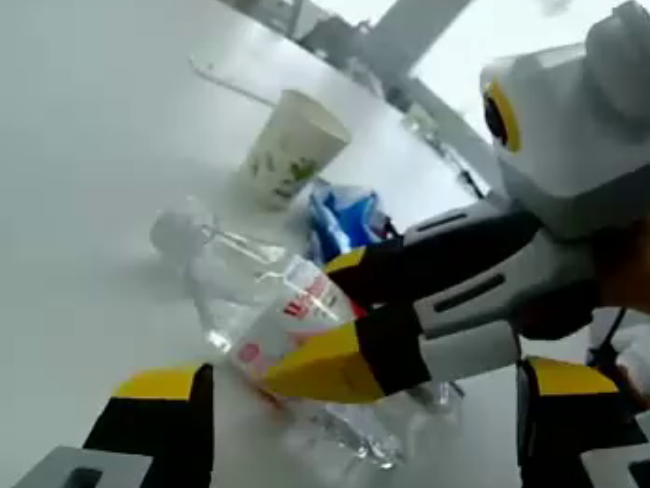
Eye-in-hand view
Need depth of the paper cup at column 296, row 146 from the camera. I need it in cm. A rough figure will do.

It's roughly 28 cm from the lens.

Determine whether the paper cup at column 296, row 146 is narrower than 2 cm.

no

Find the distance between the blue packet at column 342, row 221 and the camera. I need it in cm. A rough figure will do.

32 cm.

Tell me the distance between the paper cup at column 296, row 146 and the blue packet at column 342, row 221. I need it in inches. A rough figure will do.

Around 3 in.

